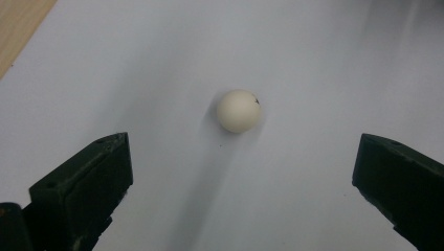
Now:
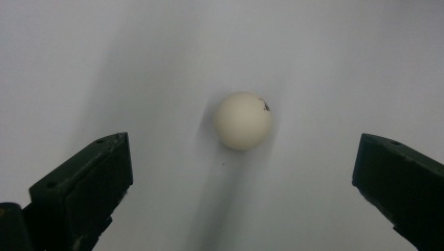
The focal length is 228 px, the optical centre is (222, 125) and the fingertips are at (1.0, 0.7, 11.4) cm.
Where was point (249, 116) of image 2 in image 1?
[243, 107]
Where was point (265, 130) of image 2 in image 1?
[254, 117]
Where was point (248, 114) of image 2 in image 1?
[242, 106]
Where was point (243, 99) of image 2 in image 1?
[239, 95]
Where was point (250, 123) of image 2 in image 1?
[244, 111]
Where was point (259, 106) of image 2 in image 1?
[251, 99]
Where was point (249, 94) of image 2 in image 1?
[244, 91]
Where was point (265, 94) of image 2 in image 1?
[257, 91]
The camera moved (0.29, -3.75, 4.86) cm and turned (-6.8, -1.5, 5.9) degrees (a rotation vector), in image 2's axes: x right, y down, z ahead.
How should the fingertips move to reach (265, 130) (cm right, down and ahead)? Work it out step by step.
Same point in image 1: (254, 117)
Lens distortion: small
Without the rotation = (254, 117) rotated by (6.8, 1.5, -5.9) degrees = (258, 86)
Shift in y = 86 - 130 = -44 px
Pixels from centre = 86 - 125 = -39 px
Depth = (focal length × move down - pixels from centre × move ahead) / shift = (228 × (-3.75) - (-39) × 4.86) / (-44) = (-855 - (-189.54)) / (-44) = -665.46 / (-44) = 15.1 cm
Right of the camera = (x - centre x) × depth / focal length = (265 - 222) × 15.1 / 228 = 2.8 cm
Down from the camera = (y - centre y) × depth / focal length = (130 - 125) × 15.1 / 228 = 0.3 cm
From the fingertips = (right, down, depth) - fingertips = (2.8, 0.3, 15.1) - (1.0, 0.7, 11.4) = (1.8, -0.4, 3.7) cm
Is that point where the fingertips would close? no
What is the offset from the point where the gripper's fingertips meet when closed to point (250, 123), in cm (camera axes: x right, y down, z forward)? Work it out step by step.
Same point in image 1: (244, 111)
Lens distortion: small
Without the rotation = (244, 111) rotated by (6.8, 1.5, -5.9) degrees = (247, 81)
Shift in y = 81 - 123 = -42 px
Pixels from centre = 81 - 125 = -44 px
Depth = (focal length × move down - pixels from centre × move ahead) / shift = (228 × (-3.75) - (-44) × 4.86) / (-42) = (-855 - (-213.84)) / (-42) = -641.16 / (-42) = 15.3 cm
Right of the camera = (x - centre x) × depth / focal length = (250 - 222) × 15.3 / 228 = 1.9 cm
Down from the camera = (y - centre y) × depth / focal length = (123 - 125) × 15.3 / 228 = -0.1 cm
From the fingertips = (right, down, depth) - fingertips = (1.9, -0.1, 15.3) - (1.0, 0.7, 11.4) = (0.9, -0.8, 3.9) cm
Is that point where the fingertips would close? no
